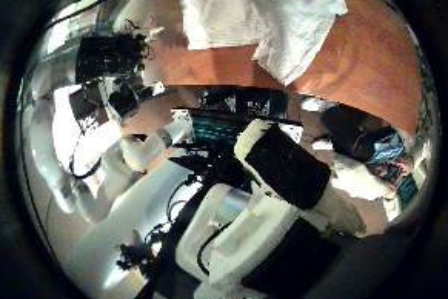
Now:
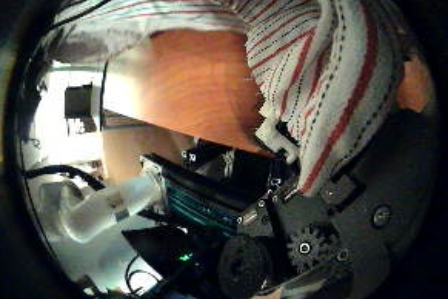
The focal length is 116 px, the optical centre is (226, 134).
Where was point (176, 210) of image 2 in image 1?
[199, 136]
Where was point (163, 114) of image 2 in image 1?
[188, 78]
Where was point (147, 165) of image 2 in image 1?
[177, 113]
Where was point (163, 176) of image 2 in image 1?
[190, 115]
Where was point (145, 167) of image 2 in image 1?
[176, 114]
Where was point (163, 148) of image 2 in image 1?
hidden
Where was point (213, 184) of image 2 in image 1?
[219, 111]
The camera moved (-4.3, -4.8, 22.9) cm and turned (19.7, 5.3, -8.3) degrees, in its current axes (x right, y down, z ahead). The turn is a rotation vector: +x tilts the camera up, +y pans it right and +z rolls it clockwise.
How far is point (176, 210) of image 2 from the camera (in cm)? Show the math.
In image 1: (199, 136)
Lens distortion: too large to triangulate
Estimated depth ≈ 29.5 cm
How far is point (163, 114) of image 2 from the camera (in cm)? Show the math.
In image 1: (188, 78)
Lens distortion: too large to triangulate
Estimated depth ≈ 18.4 cm
